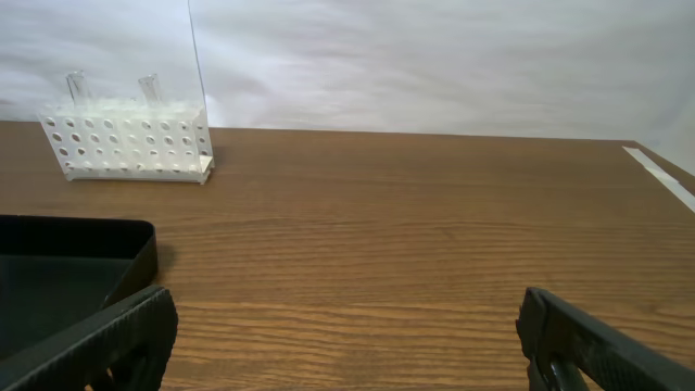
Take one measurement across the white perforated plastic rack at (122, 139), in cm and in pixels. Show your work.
Actual span ≈ 19.1 cm
Edge pixels: (42, 125), (207, 129)
Span in pixels = √((207 − 42)² + (129 − 125)²) = 165 px
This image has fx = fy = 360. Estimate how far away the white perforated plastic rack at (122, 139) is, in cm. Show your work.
Depth = focal length × actual span / span in pixels = 360 × 19.1 / 165 = 41.7 cm
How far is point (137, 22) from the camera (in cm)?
52.7
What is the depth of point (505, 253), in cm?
37.4
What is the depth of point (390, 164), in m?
0.529
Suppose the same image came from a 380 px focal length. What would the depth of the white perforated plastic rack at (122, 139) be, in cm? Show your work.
Depth = focal length × actual span / span in pixels = 380 × 19.1 / 165 = 44.0 cm
